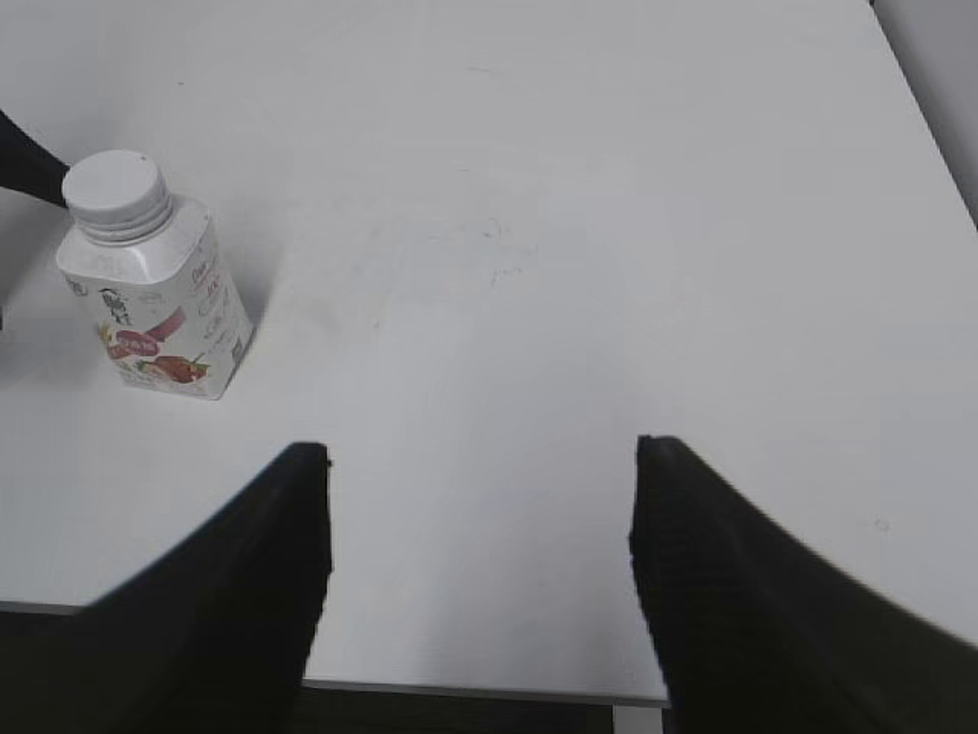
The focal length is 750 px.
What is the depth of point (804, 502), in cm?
36.9
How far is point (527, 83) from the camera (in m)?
0.552
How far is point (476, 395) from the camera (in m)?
0.397
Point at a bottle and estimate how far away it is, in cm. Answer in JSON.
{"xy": [155, 298], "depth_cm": 31.8}
